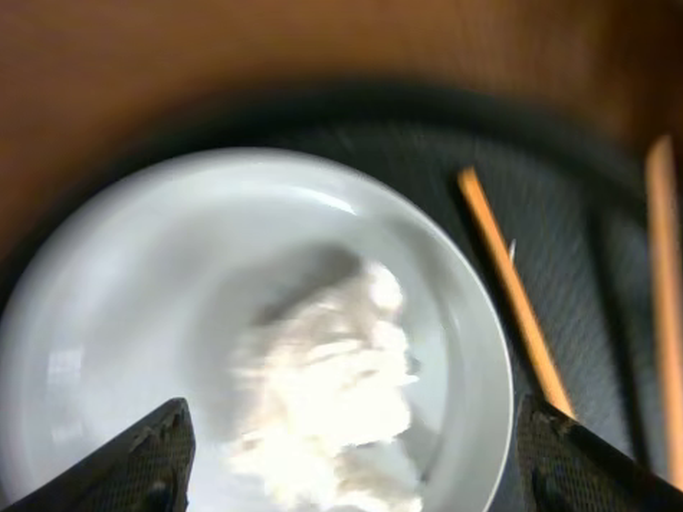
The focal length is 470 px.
Could you estimate how far the point at (85, 43) is from the camera, in centimeters? Format: JSON
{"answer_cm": 20.5}
What is the distance between the camera and the point at (660, 190), in centimeters? Format: JSON
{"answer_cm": 18.3}
Where along the depth axis is the point at (378, 194), counting from the camera, in centimeters? Format: JSON
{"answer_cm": 17.9}
Work out how far the point at (207, 258) is from the camera's viewpoint. [centimeters] Format: JSON
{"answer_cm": 20.0}
The point at (9, 370) is less than 10cm from camera, true? Format: JSON
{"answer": false}
how far is it the point at (426, 282) to the point at (9, 370)
[centimeters] Format: JSON
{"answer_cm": 17.1}
How far away does the point at (426, 282) sit from the point where this was shot, in centimeters? Format: JSON
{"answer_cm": 19.3}
does the camera sit more than 13cm from the point at (168, 62)
Format: JSON
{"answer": true}
